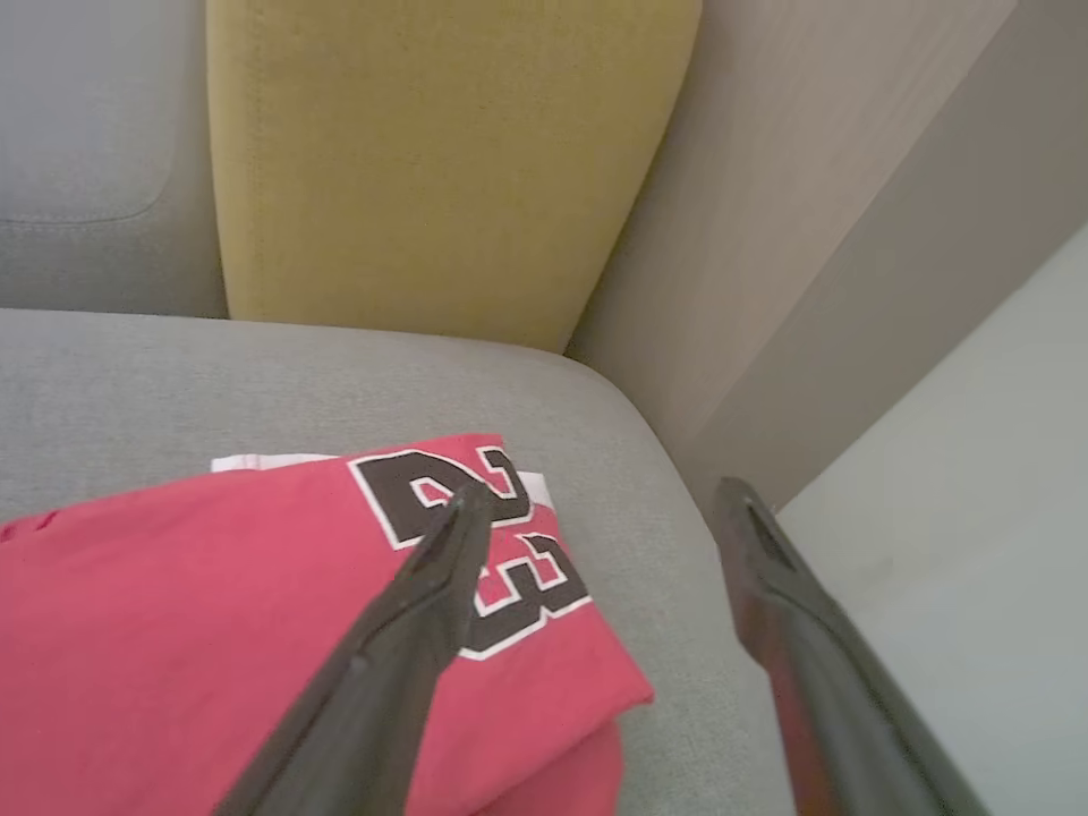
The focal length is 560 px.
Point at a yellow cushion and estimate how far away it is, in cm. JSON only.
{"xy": [440, 126], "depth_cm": 35.6}
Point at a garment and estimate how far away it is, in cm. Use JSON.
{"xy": [92, 666], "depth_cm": 14.6}
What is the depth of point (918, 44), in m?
0.276
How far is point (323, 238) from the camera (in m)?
0.393
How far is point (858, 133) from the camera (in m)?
0.309
